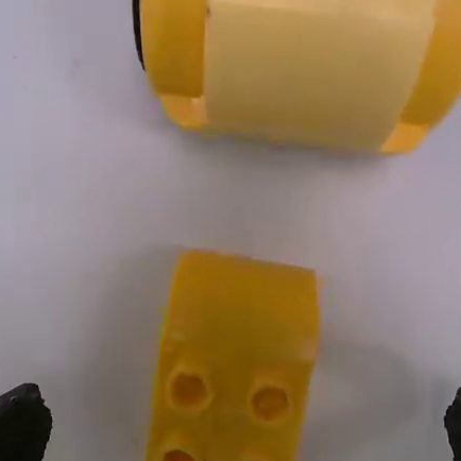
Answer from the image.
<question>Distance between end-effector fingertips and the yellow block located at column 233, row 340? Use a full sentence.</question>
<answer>The separation between the fingertips and the yellow block located at column 233, row 340 measures 0.022 meters.</answer>
